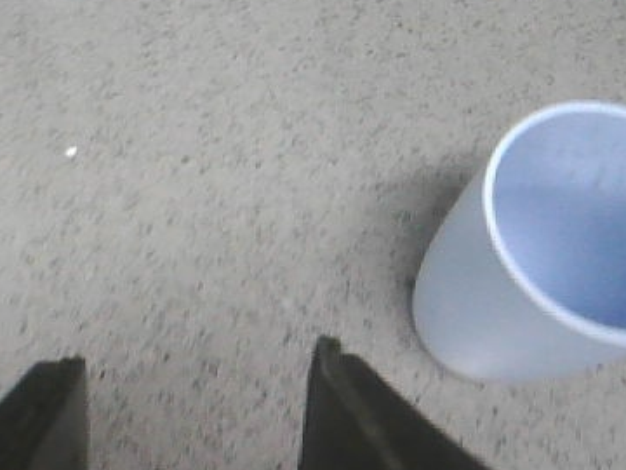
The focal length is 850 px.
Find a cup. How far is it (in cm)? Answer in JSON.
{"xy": [590, 248], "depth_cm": 30.7}
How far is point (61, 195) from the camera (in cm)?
35.2
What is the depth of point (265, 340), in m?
0.335
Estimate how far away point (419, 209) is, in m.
0.365
